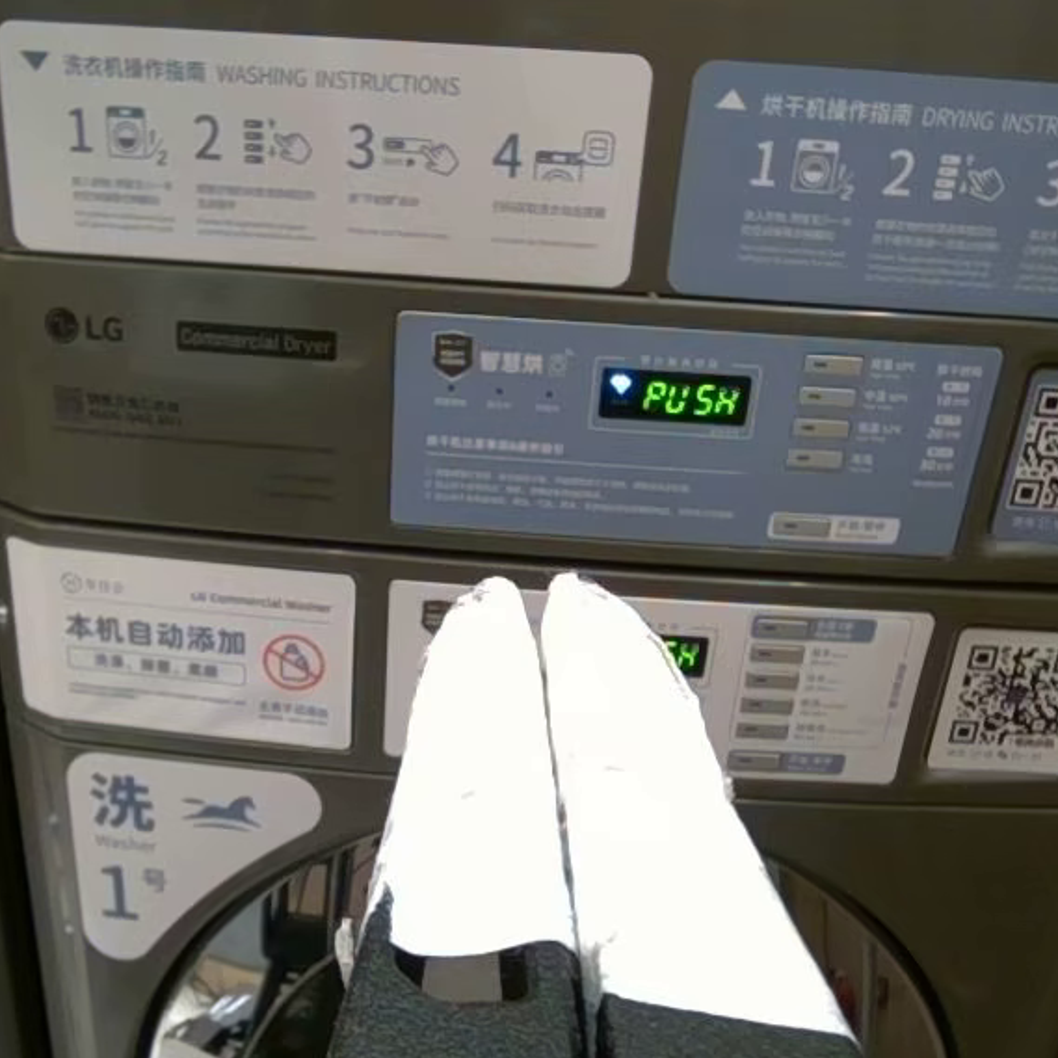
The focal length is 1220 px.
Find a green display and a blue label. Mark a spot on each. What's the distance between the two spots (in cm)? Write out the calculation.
Green display: at (674, 398), depth ≈ 56.8 cm
Blue label: at (1010, 196), depth ≈ 52.4 cm
Gap across the image ≈ 15.9 cm
Depth gap = 56.8 − 52.4 = 4.4 cm
Straight-line distance = √(gap across the image² + depth gap²) = √(15.9² + 4.4²) = 16.5 cm
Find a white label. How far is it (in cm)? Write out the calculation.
Pixel: (324, 164)
Opposite edges: (2, 136), (640, 173)
Size in pixels = √((640 − 2)² + (173 − 136)²) = 639 px
True size ≈ 28.3 cm
Distance from the camera = focal length × true size ÷ size in pixels = 1220 × 28.3 ÷ 639 = 54.0 cm
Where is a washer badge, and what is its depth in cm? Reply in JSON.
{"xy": [183, 845], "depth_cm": 71.2}
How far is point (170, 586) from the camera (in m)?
0.637
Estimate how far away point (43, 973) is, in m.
0.804
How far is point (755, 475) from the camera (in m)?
0.583
